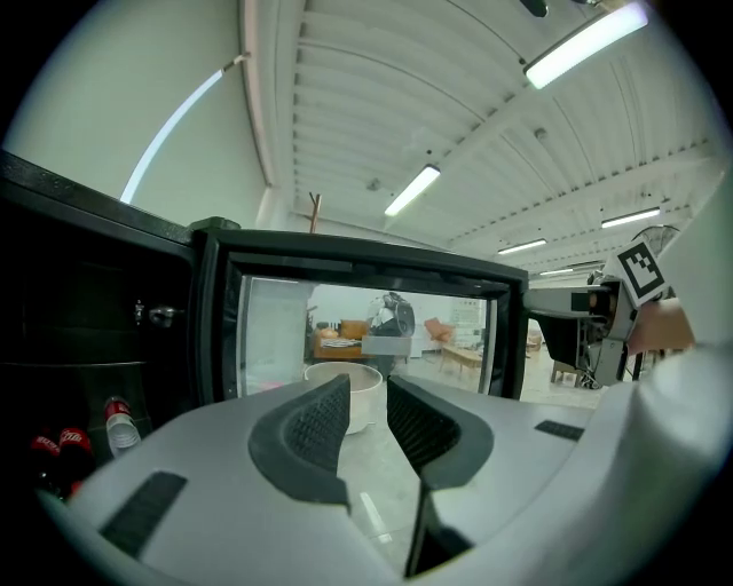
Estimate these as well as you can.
Is the spot at 330,230 or the spot at 259,221 the nearer one?

the spot at 259,221

distance from camera to the spot at 251,155?

Maybe 4.4 feet.

Does the spot at 404,224 lie farther from the camera than the spot at 376,206?

Yes

Which is more close to camera, the spot at 495,179 or the spot at 394,216?

The spot at 495,179 is in front.

